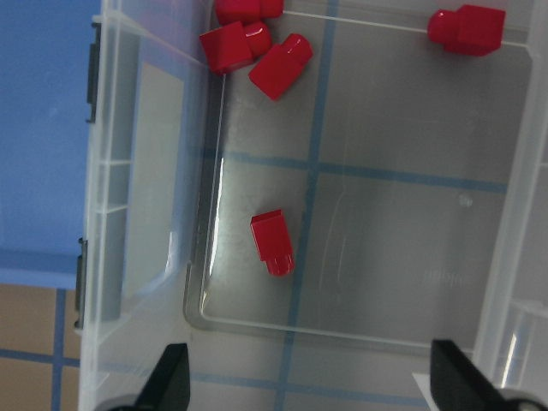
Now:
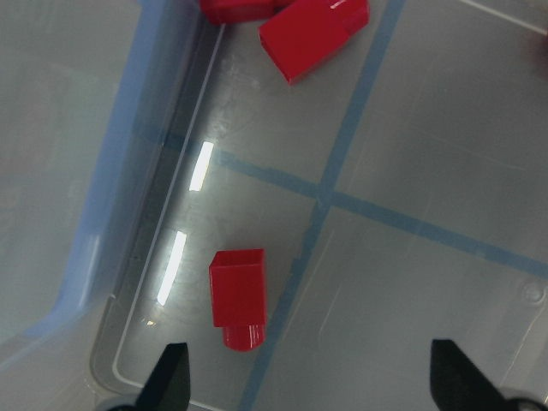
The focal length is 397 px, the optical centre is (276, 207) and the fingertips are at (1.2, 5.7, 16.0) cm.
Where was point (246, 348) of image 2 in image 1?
[284, 272]
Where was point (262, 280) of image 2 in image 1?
[284, 225]
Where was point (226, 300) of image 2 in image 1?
[265, 242]
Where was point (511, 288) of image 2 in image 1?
[451, 200]
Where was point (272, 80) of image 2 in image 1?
[263, 101]
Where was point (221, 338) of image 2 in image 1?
[267, 270]
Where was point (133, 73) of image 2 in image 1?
[184, 118]
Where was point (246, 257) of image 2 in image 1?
[271, 214]
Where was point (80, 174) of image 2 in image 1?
[171, 180]
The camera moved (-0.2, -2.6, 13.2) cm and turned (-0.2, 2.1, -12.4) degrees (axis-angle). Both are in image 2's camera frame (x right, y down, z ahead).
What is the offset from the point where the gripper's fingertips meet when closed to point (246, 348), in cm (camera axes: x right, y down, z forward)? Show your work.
In image 1: (284, 272)
Lens distortion: small
Corrected for the turn = (284, 272) rotated by (0.2, -2.1, 12.4) degrees = (256, 269)
Parallax in y = 269 − 348 = -79 px
Pixels from centre = 269 − 207 = 62 px
Depth = (focal length × move down − pixels from centre × move ahead) ÷ parallax = (397 × (-2.6) − 62 × 13.2) ÷ (-79) = (-1032.2 − 818.4) ÷ (-79) = -1850.6 ÷ (-79) = 23.4 cm
Right of the camera = (x − centre x) × depth ÷ focal length = (246 − 276) × 23.4 ÷ 397 = -1.8 cm
Down from the camera = (y − centre y) × depth ÷ focal length = (348 − 207) × 23.4 ÷ 397 = 8.3 cm
From the fingertips = (right, down, depth) − fingertips = (-1.8, 8.3, 23.4) − (1.2, 5.7, 16.0) = (-3.0, 2.6, 7.4) cm
Between the fingers? no
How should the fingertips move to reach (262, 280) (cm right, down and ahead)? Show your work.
In image 1: (284, 225)
Lens distortion: small
Corrected for the turn = (284, 225) rotated by (0.2, -2.1, 12.4) degrees = (266, 223)
Parallax in y = 223 − 280 = -57 px
Pixels from centre = 223 − 207 = 16 px
Depth = (focal length × move down − pixels from centre × move ahead) ÷ parallax = (397 × (-2.6) − 16 × 13.2) ÷ (-57) = (-1032.2 − 211.2) ÷ (-57) = -1243.4 ÷ (-57) = 21.8 cm
Right of the camera = (x − centre x) × depth ÷ focal length = (262 − 276) × 21.8 ÷ 397 = -0.8 cm
Down from the camera = (y − centre y) × depth ÷ focal length = (280 − 207) × 21.8 ÷ 397 = 4.0 cm
From the fingertips = (right, down, depth) − fingertips = (-0.8, 4.0, 21.8) − (1.2, 5.7, 16.0) = (-2.0, -1.7, 5.8) cm
Between the fingers? no
